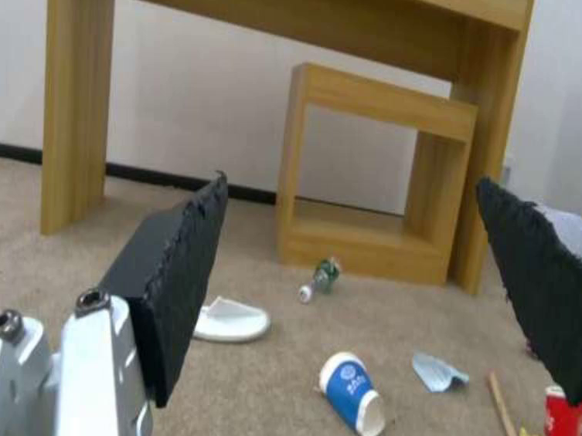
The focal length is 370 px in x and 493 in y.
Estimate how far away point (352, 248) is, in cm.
122.4
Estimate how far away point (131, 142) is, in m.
1.626
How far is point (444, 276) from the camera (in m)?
1.303
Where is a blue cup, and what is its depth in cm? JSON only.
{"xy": [345, 381], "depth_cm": 66.5}
